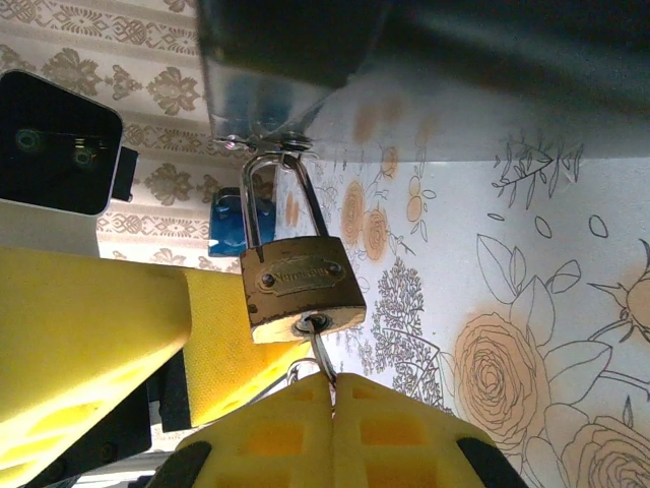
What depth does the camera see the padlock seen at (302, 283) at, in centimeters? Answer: about 10.2 cm
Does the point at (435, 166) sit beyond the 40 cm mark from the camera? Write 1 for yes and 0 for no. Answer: 0
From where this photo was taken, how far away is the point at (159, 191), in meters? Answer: about 0.631 m
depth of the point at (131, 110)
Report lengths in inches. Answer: about 23.0 in
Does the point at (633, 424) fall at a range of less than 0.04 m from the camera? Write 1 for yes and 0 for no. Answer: 0
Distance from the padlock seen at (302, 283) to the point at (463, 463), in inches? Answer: about 2.2 in
